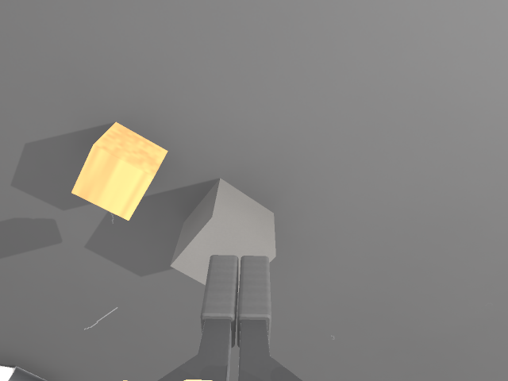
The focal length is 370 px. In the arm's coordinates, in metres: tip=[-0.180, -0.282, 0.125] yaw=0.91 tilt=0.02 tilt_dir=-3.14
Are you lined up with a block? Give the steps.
Block: at (224, 231)
Spot straight below the gripper: (246, 179)
Offset right in the picture: about -0.008 m
Offset up in the picture: about -0.006 m
Picture right, in the arm's axes = (cos(yaw), sin(yaw)) = (cos(0.91), sin(0.91)) = (0.614, 0.790)
Picture up, in the arm's axes = (-sin(yaw), cos(yaw)) = (-0.790, 0.614)
Move = offset right * picture right + offset up * picture up = -0.008 * (0.614, 0.790) + (-0.006) * (-0.790, 0.614) = (0.000, -0.010) m
Target = tip + move = (-0.180, -0.282) + (0.000, -0.010) = (-0.180, -0.292) m
Length of the move = sqrt(0.000^2 + (-0.010)^2) = 0.010 m
Lined up (within 0.02 m)? 0.010 < 0.02, so yes
